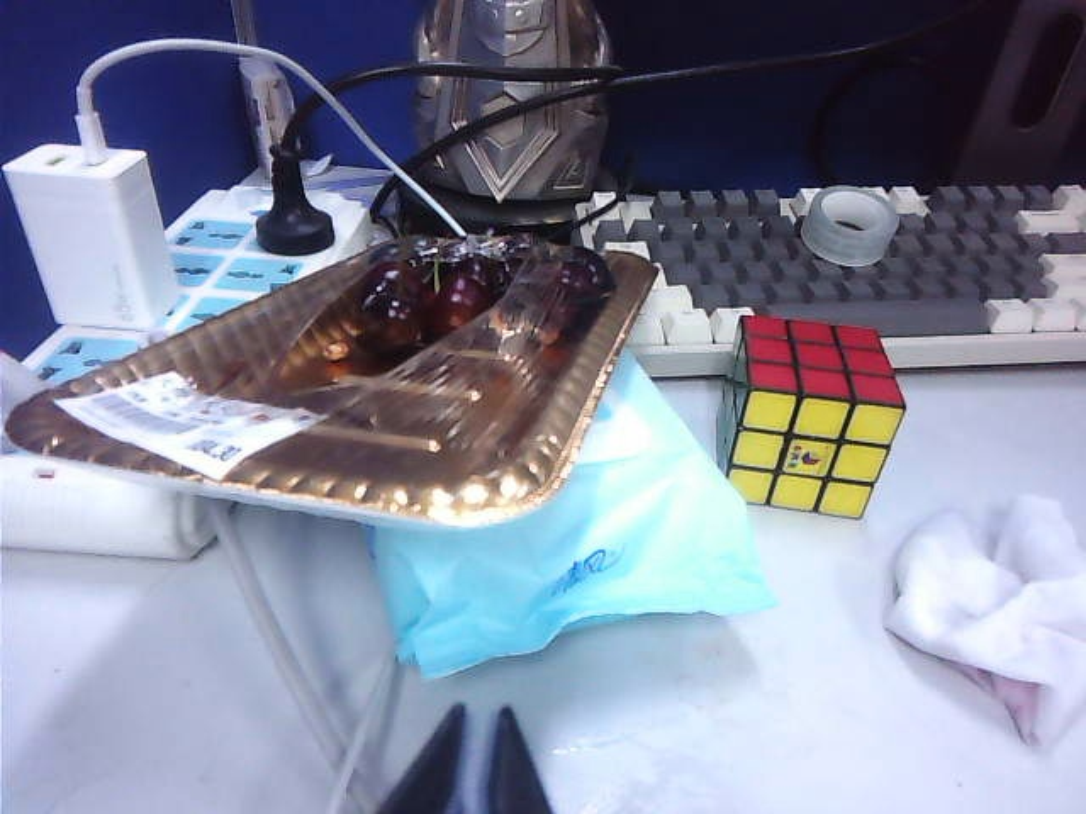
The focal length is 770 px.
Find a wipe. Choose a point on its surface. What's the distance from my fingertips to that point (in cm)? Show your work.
Where the fingertips would meet: pixel (482, 717), depth ≈ 9.5 cm
Wipe: pixel (647, 529), depth ≈ 24.2 cm
Ahead = object depth - fingertip depth = 24.2 - 9.5 = 14.7 cm
Right of the fingertips ≈ 3.8 cm
Down from the fingertips ≈ 0.0 cm
Straight-line distance = sqrt(ahead^2 + right^2 + down^2) = sqrt(14.7^2 + 3.8^2 + 0.0^2) = 15.2 cm
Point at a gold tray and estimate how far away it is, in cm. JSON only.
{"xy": [462, 436], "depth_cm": 19.0}
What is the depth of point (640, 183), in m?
0.567
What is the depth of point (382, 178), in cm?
56.9
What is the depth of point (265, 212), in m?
0.400
